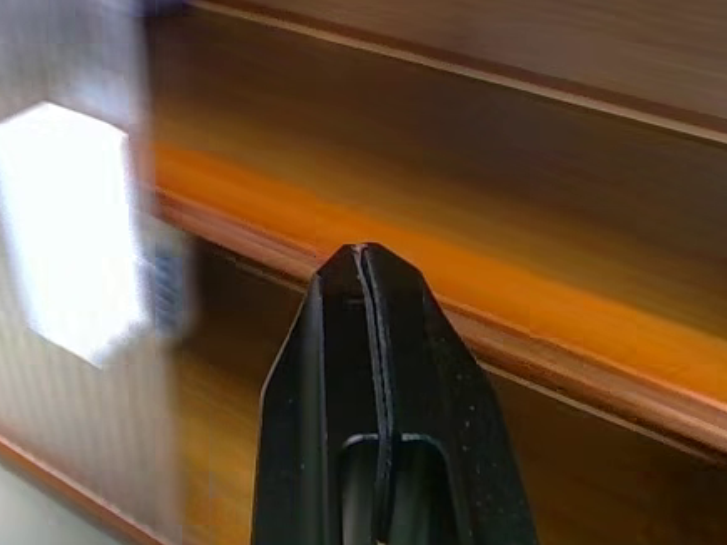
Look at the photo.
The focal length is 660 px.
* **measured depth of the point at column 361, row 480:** 2.9 inches.
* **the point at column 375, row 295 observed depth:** 3.5 inches.
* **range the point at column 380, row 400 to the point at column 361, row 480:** 0.3 inches.
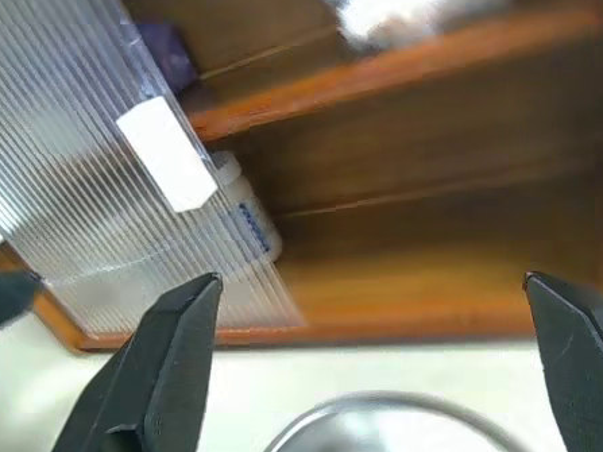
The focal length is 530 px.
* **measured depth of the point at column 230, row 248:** 12.5 inches.
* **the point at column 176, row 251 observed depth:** 13.0 inches.
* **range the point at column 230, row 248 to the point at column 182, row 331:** 9.1 inches.
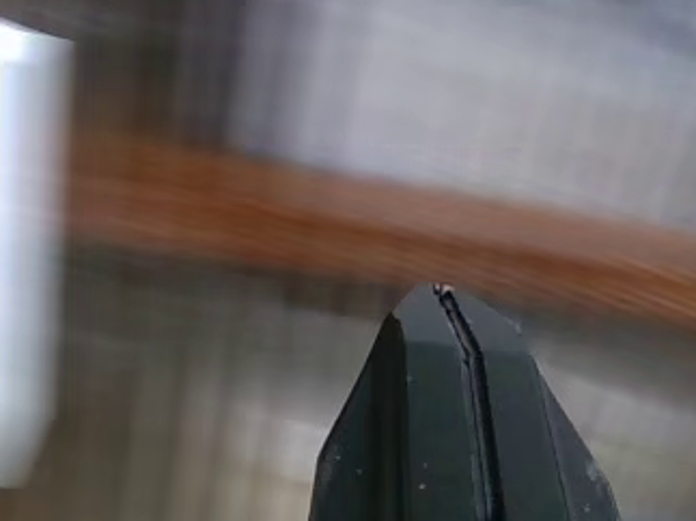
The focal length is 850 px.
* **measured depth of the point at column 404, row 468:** 2.8 inches.
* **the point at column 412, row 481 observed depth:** 2.8 inches.
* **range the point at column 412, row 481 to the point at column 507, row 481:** 0.3 inches.
